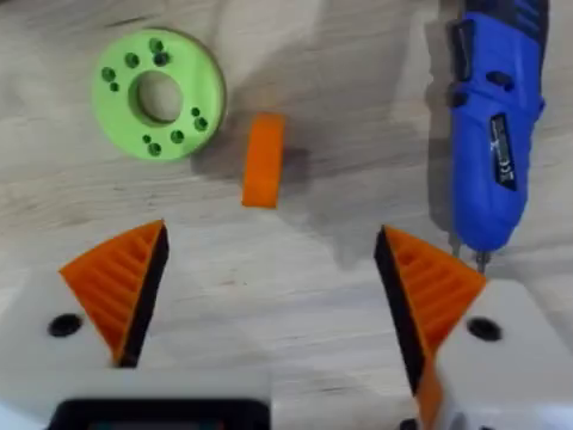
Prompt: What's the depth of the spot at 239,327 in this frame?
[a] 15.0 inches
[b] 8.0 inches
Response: a

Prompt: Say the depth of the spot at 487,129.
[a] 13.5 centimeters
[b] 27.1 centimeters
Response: b

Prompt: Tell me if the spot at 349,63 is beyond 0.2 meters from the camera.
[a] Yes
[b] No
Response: a

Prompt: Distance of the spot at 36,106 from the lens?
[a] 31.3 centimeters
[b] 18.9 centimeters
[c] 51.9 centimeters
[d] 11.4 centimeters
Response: a

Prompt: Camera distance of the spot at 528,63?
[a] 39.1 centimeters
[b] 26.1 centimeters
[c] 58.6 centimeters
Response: b

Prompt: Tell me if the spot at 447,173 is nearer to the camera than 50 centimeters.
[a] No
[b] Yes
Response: b

